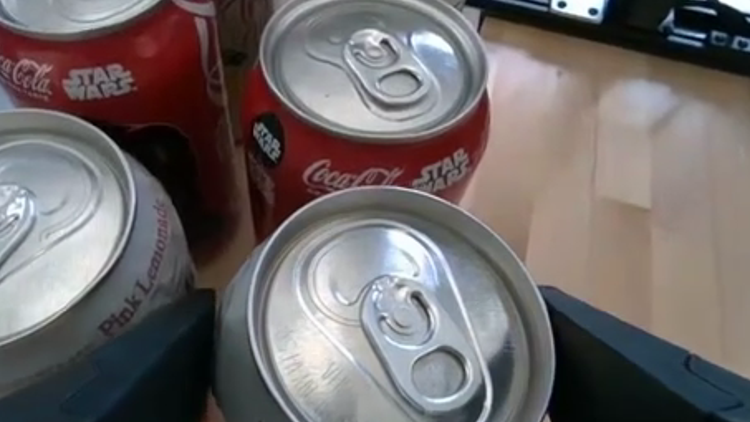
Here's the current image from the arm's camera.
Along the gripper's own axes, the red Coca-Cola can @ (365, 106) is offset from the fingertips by 0.2 cm right, 3.9 cm up and 1.9 cm forward.
